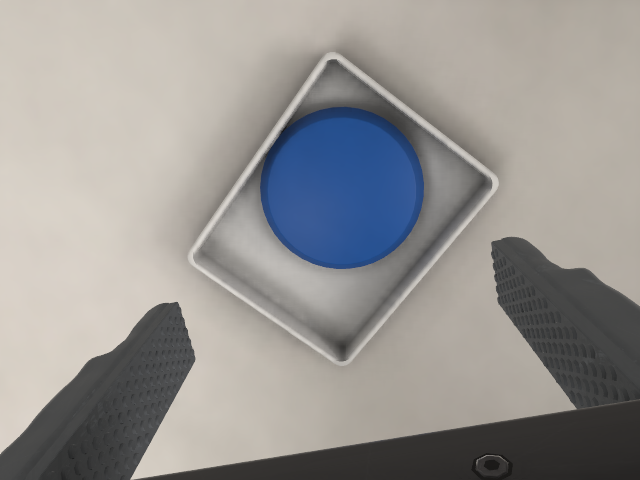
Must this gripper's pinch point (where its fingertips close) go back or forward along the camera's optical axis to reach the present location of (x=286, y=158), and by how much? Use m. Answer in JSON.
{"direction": "forward", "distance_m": 0.132}

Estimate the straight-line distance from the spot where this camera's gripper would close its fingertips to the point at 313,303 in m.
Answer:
0.179

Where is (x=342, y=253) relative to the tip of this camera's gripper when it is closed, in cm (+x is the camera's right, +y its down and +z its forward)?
(0.8, -1.4, 14.6)

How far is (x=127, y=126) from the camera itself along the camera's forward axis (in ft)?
1.116

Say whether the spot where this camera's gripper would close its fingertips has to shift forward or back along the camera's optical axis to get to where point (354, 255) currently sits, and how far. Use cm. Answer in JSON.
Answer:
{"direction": "forward", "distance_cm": 14.6}

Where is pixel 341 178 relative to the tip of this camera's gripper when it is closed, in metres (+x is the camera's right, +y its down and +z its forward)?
(0.007, -0.059, 0.129)

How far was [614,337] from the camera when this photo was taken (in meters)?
0.103

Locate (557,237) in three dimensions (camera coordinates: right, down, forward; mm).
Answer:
(157, -2, 344)

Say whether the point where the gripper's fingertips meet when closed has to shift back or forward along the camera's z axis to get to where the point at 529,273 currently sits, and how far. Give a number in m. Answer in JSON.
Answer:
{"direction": "back", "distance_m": 0.041}

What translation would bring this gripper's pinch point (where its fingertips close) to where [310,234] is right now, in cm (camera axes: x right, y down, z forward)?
(-1.2, -2.6, 14.2)

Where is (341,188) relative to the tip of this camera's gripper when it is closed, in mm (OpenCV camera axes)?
(7, -53, 131)

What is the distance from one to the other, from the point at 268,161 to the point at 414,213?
0.097 m

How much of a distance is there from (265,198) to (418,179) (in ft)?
0.315

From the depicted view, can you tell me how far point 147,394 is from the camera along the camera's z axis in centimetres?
15.0

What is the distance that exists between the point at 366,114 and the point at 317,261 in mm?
97

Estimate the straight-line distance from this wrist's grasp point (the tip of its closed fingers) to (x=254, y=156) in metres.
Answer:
0.157

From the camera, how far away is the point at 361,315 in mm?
362

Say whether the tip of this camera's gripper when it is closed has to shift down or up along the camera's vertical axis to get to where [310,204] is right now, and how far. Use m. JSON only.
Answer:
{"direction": "up", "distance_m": 0.044}

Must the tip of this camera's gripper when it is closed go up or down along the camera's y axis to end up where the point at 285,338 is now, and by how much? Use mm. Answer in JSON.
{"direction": "down", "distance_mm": 49}

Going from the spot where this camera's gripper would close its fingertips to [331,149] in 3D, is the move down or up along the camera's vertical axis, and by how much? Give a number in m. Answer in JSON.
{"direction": "up", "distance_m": 0.076}
